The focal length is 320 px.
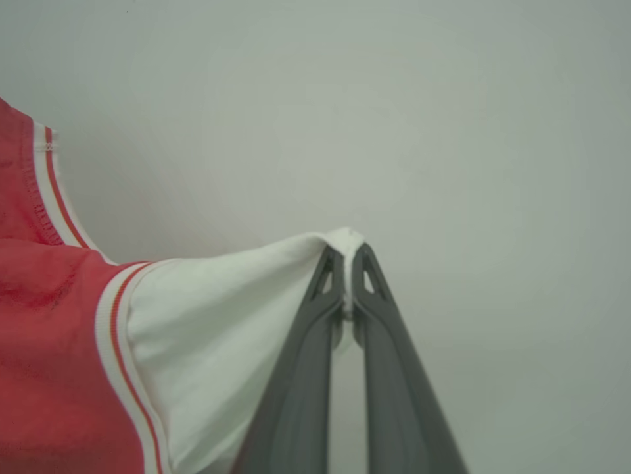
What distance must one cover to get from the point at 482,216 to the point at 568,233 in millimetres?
87

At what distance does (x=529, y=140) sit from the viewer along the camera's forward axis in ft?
0.957

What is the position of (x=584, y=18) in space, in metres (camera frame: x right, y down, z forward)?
(0.240, -0.197, 0.255)

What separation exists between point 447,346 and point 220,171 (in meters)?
0.327

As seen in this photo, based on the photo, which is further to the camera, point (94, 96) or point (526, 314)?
point (94, 96)

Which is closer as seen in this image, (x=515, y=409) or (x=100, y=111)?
(x=515, y=409)

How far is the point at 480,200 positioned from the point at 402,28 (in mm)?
185

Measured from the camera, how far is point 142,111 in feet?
1.248

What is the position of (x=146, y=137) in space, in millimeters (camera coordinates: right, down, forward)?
(-196, -115, 388)

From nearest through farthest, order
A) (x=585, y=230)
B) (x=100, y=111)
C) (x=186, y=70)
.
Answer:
(x=585, y=230) → (x=186, y=70) → (x=100, y=111)

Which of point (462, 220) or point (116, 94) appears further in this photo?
point (116, 94)

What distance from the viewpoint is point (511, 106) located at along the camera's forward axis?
0.290m

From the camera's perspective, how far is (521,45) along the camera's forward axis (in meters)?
0.276

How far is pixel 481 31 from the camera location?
0.930 feet

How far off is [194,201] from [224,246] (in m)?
0.063

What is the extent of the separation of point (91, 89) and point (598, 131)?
54.8 centimetres

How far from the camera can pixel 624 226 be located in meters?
0.283

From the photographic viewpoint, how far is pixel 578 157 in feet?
0.930

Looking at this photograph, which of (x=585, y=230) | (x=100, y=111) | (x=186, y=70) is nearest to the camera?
(x=585, y=230)

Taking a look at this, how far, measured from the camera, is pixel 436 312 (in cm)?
34.9

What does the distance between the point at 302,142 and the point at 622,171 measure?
1.039 ft

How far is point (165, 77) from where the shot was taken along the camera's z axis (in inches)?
14.26

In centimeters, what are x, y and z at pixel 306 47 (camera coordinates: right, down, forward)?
(-0.9, -18.8, 31.7)
